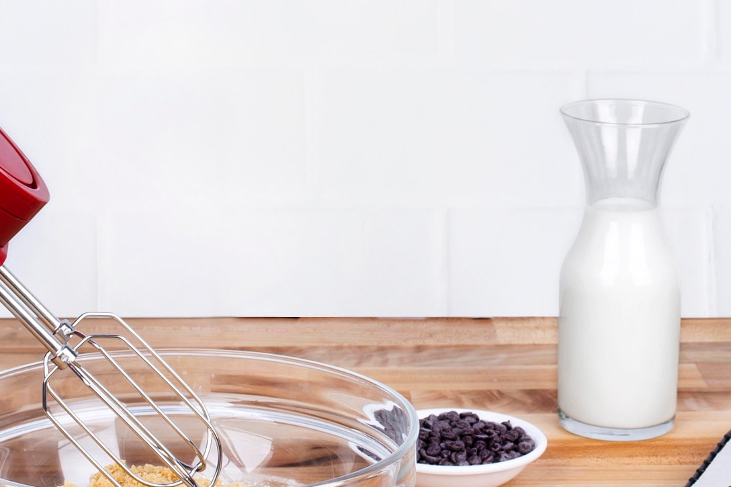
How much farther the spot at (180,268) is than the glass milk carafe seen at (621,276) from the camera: 27 centimetres.
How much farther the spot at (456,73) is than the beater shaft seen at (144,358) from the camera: 38 centimetres.
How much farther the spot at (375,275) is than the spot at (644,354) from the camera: 26 centimetres.
